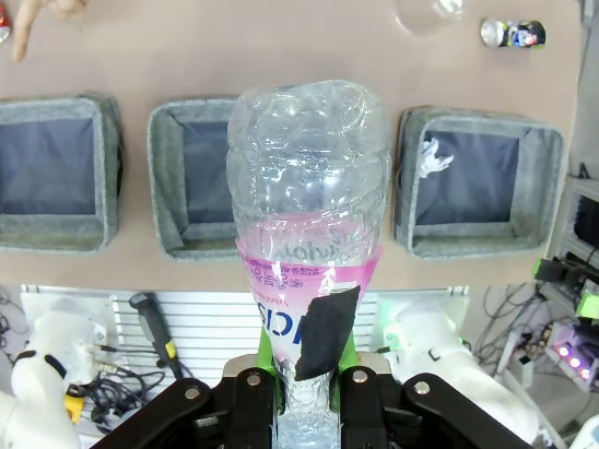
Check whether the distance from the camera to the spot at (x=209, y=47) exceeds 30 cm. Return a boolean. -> true
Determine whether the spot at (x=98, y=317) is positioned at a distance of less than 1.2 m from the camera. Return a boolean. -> true
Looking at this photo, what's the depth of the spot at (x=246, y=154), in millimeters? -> 100 mm
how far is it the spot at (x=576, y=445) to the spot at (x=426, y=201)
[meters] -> 1.546 m
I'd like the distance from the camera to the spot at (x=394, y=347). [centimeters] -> 86.7 cm
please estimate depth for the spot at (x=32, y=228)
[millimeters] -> 560 mm
